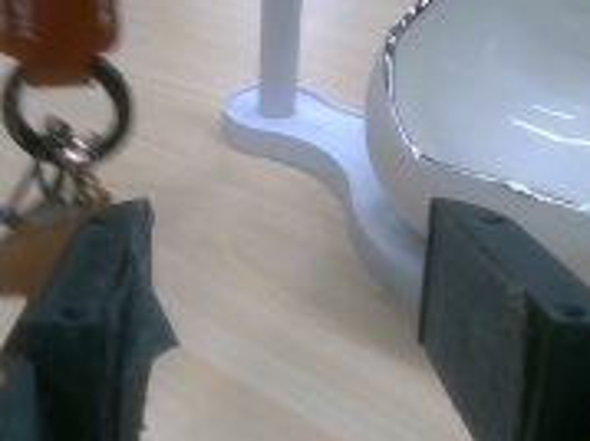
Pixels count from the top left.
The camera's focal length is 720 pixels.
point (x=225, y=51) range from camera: 47.7cm
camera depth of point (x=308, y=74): 45.2cm
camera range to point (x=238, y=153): 37.0cm
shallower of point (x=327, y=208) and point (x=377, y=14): point (x=327, y=208)
